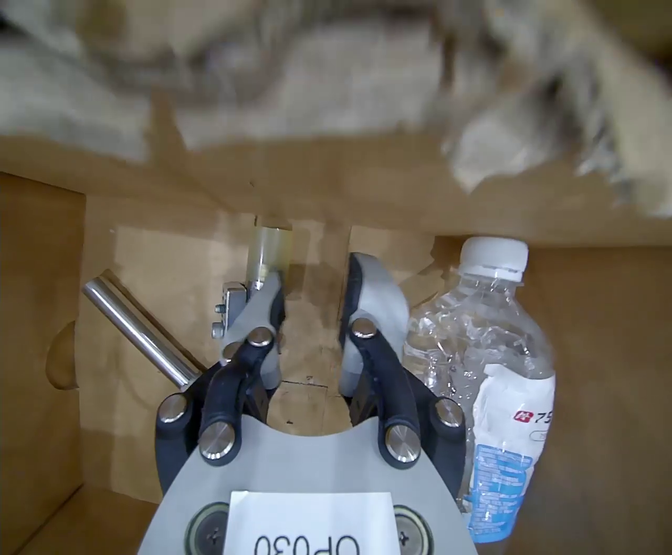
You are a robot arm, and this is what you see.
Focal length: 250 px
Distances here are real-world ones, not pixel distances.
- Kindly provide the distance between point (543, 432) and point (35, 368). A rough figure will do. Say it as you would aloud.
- Twenty-eight centimetres
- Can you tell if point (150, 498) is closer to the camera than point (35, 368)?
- No
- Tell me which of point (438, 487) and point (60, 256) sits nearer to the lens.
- Point (438, 487)
